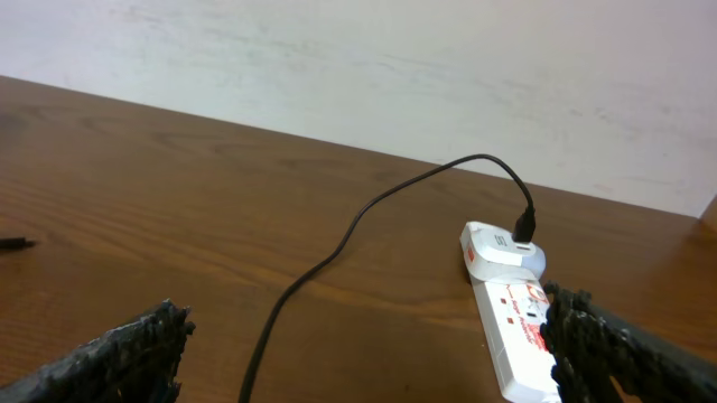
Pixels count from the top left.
(1) Work out whether point x=523, y=174 or point x=641, y=36 is the more distant one.
Solution: Point x=523, y=174 is deeper.
(2) Work out whether point x=234, y=141 or point x=152, y=157 is the more distant one.
Solution: Point x=234, y=141 is deeper.
(3) Work out whether point x=409, y=144 or point x=357, y=305 is the more distant one.
Solution: Point x=409, y=144 is deeper.
